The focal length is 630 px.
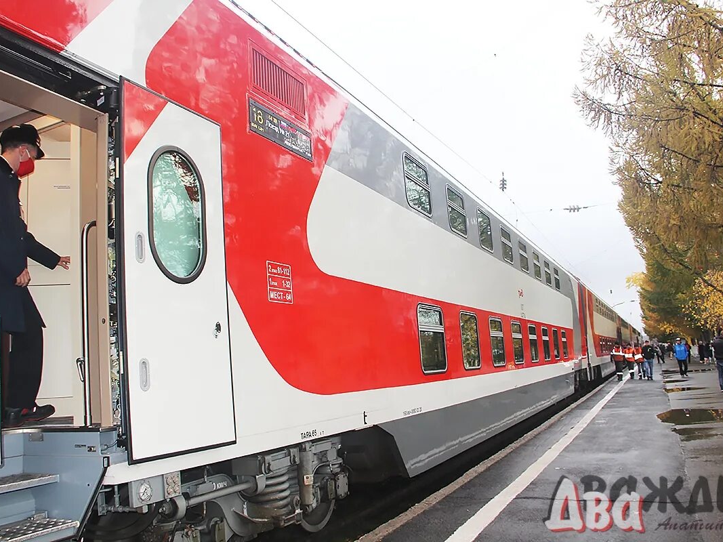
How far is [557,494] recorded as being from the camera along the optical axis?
20.5 ft

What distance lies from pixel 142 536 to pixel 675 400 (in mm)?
14835

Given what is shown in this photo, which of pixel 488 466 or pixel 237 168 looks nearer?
pixel 237 168

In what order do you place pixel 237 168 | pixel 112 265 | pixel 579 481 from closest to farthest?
1. pixel 112 265
2. pixel 237 168
3. pixel 579 481

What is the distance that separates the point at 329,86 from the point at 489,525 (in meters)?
4.08

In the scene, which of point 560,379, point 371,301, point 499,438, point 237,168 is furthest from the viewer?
point 560,379

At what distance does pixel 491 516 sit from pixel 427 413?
131 cm

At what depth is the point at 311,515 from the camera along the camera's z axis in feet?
17.7

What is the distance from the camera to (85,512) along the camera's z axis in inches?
123

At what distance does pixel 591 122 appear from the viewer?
848cm

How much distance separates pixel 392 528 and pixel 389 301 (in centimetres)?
206

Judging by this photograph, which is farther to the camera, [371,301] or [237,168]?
[371,301]

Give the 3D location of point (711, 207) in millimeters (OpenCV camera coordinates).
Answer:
(4408, -798, 7889)

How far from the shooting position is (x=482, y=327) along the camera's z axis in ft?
29.4

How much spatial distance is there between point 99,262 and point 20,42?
1212mm

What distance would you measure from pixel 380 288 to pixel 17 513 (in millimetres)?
3537

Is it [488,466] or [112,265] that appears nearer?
[112,265]

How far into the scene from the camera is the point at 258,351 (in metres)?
4.09

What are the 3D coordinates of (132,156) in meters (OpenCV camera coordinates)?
(-1.25, -0.62, 3.39)

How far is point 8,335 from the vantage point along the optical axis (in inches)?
150

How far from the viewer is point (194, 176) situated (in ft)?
12.5

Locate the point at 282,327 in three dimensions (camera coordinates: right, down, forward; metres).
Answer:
(-0.56, 0.40, 4.38)

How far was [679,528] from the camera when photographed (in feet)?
16.5
